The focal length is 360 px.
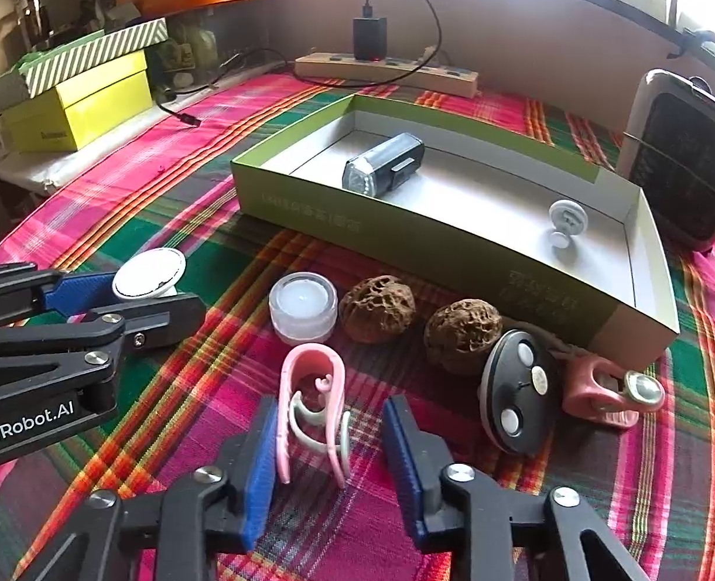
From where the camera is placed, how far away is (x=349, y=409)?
12.7 cm

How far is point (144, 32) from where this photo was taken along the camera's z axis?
32.8 centimetres

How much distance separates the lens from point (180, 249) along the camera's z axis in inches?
7.36

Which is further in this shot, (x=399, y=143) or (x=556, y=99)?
(x=556, y=99)

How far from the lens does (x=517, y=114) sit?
1.238 feet

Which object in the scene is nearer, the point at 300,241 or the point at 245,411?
the point at 245,411

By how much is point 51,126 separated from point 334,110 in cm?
38.6

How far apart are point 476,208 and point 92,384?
21.5 centimetres

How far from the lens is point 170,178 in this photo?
0.804 ft

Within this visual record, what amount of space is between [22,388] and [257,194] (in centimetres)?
15.4

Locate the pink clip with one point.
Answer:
(312,409)

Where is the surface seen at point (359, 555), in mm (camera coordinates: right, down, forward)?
(2, 82, 91)

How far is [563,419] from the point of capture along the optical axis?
0.124 meters

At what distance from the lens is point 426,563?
8.9cm

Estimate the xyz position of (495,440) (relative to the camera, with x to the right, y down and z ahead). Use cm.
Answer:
(4.6, 4.8, 10.4)

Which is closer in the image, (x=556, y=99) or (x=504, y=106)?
(x=504, y=106)

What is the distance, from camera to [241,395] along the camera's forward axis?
0.129 m
